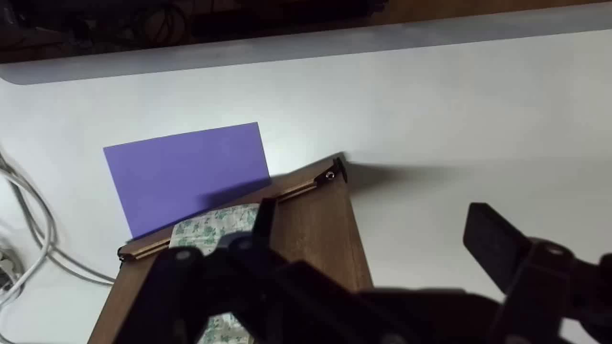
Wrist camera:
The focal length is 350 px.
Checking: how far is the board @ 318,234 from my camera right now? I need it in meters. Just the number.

0.443

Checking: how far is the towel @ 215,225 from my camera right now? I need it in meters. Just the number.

0.496

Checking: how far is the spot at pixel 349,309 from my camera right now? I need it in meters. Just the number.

0.079

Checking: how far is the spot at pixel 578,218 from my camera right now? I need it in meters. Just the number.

0.549

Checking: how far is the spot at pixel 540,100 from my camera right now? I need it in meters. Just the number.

0.500

